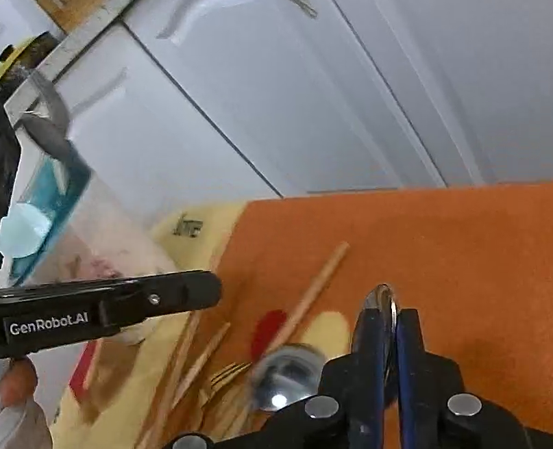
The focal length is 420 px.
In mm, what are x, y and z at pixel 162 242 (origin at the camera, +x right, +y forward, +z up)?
(-117, 416, -18)

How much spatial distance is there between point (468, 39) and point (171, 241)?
40.8 centimetres

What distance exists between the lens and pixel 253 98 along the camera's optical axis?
2.530ft

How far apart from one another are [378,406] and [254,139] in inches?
33.41

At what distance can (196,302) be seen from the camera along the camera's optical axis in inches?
8.35

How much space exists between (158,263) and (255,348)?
0.138 m

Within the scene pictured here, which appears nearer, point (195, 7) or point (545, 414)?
point (545, 414)

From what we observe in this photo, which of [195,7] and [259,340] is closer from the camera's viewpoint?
[259,340]

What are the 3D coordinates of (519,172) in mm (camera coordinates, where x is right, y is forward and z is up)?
(376, 577, 83)

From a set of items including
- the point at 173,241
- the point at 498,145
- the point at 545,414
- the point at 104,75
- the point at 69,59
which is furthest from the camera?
the point at 104,75

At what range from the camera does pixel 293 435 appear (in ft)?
0.240

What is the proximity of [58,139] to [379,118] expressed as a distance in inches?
20.05

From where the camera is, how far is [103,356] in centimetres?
36.7

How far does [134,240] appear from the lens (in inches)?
12.76

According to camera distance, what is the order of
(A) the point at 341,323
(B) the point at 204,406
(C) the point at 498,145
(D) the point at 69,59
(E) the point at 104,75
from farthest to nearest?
(E) the point at 104,75, (D) the point at 69,59, (C) the point at 498,145, (B) the point at 204,406, (A) the point at 341,323

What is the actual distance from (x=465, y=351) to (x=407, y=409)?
0.095m

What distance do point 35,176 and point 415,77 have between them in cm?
48.5

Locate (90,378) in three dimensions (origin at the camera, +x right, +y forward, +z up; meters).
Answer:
(-0.187, 0.361, -0.144)

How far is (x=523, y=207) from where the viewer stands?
175 millimetres

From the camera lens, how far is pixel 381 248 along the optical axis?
22.2 centimetres

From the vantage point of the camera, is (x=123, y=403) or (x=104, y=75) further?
(x=104, y=75)

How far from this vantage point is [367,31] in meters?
0.513

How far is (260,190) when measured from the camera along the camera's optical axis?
1.019 m
